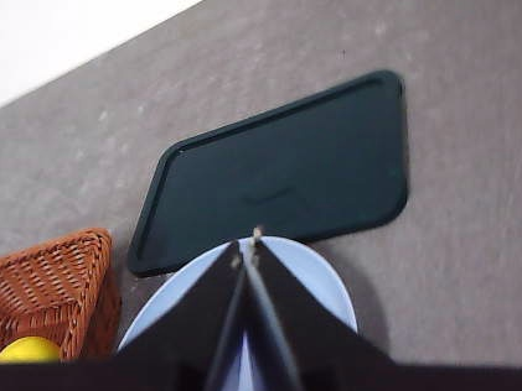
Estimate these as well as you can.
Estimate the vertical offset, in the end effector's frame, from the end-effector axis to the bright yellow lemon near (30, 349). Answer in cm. down by 23.8
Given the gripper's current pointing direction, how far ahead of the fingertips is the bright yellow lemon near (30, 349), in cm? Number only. 25.2
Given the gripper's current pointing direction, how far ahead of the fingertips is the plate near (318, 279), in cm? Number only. 21.0
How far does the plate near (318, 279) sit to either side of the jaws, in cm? right by 4.7
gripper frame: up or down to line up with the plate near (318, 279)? down
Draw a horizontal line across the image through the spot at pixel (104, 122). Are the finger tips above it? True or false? False
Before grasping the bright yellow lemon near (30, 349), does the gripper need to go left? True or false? True
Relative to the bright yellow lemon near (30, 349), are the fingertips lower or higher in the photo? Higher
